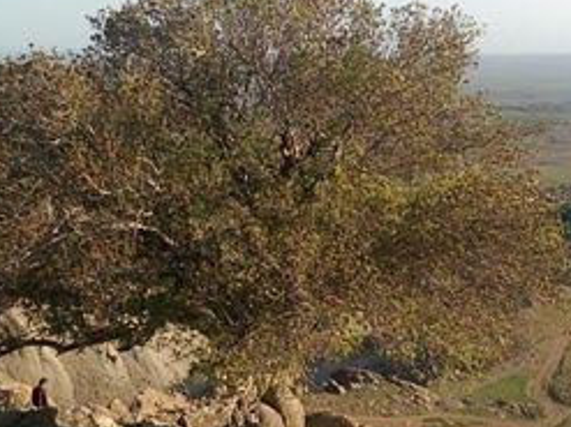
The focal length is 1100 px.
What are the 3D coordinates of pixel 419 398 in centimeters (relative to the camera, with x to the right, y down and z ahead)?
(570, 786, 4638)

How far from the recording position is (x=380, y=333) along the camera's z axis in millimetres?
19529

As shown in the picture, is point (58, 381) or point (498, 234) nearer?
point (498, 234)

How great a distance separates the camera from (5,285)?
1821 centimetres

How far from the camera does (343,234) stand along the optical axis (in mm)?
18415

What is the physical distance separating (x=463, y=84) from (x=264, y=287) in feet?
25.7

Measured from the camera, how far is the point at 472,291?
19.6m

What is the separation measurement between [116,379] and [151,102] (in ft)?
103

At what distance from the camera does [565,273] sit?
21.0 metres

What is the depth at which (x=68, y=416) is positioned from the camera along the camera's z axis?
21108mm

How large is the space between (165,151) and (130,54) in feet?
10.9

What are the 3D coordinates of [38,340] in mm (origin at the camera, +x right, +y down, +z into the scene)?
(-4679, 2407, 20817)

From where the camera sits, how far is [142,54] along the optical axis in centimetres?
2181

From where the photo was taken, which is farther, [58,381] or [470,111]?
[58,381]

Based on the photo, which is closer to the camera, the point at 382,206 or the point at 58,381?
the point at 382,206

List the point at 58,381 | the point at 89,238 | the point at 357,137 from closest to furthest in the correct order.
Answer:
the point at 89,238 → the point at 357,137 → the point at 58,381

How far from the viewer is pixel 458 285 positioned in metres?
19.5

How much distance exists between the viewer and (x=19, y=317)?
43645mm

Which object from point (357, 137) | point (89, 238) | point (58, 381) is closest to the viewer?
point (89, 238)

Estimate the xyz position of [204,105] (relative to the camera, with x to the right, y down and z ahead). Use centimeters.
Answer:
(-153, -205, 2113)

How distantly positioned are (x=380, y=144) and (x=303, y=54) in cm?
229

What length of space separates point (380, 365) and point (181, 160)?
118 feet

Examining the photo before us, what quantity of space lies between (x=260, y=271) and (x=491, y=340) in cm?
523
